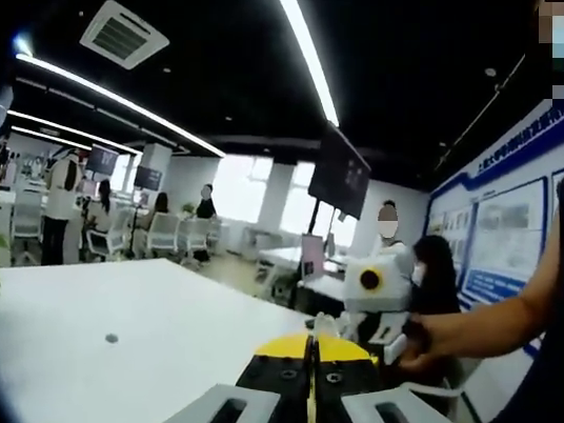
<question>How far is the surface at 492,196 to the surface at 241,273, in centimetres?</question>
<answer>395.9 cm</answer>
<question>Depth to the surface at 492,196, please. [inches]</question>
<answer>57.7 in</answer>
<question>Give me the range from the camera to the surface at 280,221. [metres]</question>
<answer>5.108 m</answer>
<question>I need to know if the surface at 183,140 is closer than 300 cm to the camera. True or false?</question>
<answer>false</answer>
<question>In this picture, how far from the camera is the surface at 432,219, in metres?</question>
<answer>3.383 m</answer>
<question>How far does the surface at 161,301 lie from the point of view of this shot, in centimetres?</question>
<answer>69.3 cm</answer>
